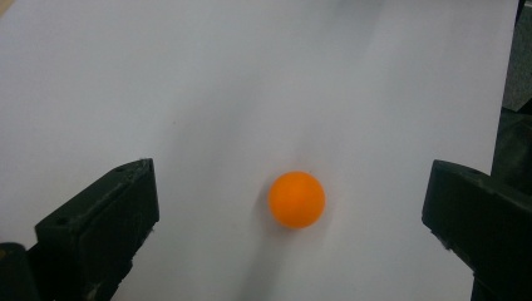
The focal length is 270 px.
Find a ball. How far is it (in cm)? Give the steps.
Position in the image: (297, 200)
Endpoints: (267, 200), (325, 200)
Size in pixels = 325 - 267 = 58 px
True size ≈ 3.9 cm
Distance = focal length × true size / size in pixels = 270 × 3.9 / 58 = 18.2 cm
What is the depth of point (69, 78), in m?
0.271
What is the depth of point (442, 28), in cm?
25.2
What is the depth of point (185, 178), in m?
0.229
